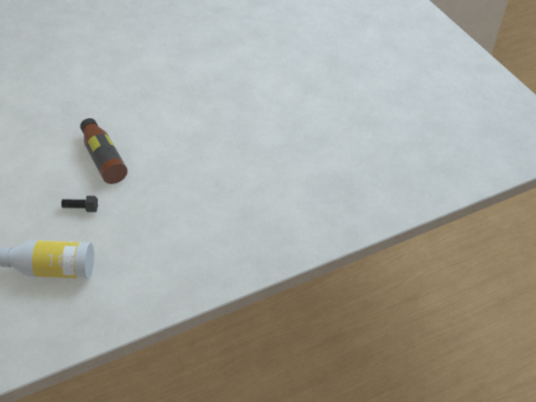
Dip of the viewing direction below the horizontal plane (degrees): 48 degrees
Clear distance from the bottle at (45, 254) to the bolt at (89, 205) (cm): 8.4 centimetres
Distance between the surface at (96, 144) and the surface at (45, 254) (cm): 24.5 centimetres
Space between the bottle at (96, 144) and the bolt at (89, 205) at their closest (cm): 3.5 centimetres
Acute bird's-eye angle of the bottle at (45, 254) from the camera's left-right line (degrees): 2 degrees
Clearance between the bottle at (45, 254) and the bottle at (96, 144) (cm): 14.7 centimetres
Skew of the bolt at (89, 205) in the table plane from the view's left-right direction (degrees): 0 degrees
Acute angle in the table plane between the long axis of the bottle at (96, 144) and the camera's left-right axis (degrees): 62 degrees
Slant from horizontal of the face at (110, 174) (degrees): 90 degrees
